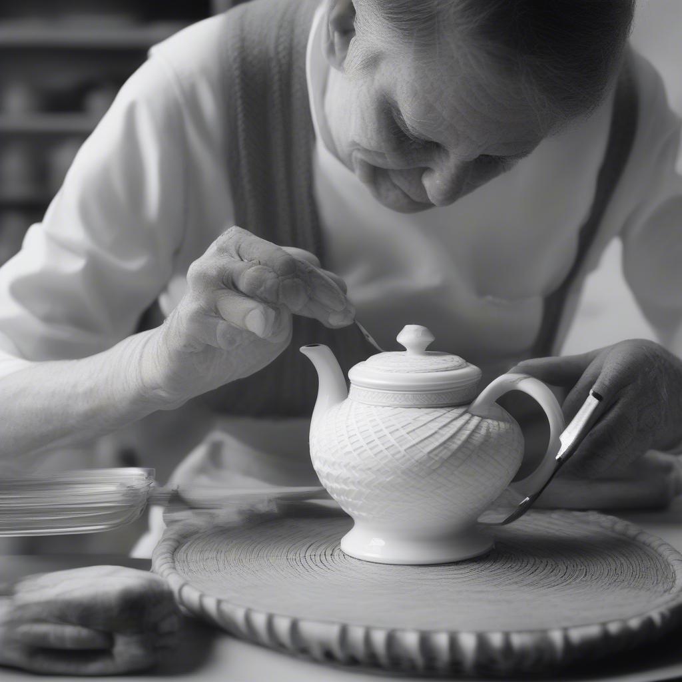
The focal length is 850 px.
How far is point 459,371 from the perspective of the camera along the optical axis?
78 centimetres

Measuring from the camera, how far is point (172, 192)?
1.13 metres

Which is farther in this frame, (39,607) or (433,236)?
(433,236)

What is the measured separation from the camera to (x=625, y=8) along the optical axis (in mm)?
738

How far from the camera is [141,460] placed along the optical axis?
4.48ft

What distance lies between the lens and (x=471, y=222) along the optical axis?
119cm

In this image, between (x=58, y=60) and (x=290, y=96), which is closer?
(x=290, y=96)

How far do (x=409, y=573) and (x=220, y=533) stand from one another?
0.21 meters

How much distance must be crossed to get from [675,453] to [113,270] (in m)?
0.81

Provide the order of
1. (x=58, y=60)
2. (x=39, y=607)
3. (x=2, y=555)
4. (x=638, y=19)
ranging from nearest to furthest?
1. (x=39, y=607)
2. (x=2, y=555)
3. (x=638, y=19)
4. (x=58, y=60)

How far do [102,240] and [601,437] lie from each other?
26.3 inches

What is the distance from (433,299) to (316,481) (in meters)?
0.34

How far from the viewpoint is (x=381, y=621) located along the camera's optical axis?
24.6 inches

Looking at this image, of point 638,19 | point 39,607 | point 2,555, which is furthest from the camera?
point 638,19

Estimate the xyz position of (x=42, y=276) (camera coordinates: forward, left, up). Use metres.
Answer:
(1.06, 0.37, 0.08)

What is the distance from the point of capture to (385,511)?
0.77 metres

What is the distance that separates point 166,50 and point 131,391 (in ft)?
1.58

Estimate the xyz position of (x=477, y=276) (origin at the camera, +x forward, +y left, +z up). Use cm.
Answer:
(123, -20, 9)

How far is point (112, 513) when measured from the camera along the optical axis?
866 millimetres

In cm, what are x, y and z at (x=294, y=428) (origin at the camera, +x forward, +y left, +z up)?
(127, 7, -13)

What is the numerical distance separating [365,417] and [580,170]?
2.14 ft

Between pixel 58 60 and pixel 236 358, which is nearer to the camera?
pixel 236 358

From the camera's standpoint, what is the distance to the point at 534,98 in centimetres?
75
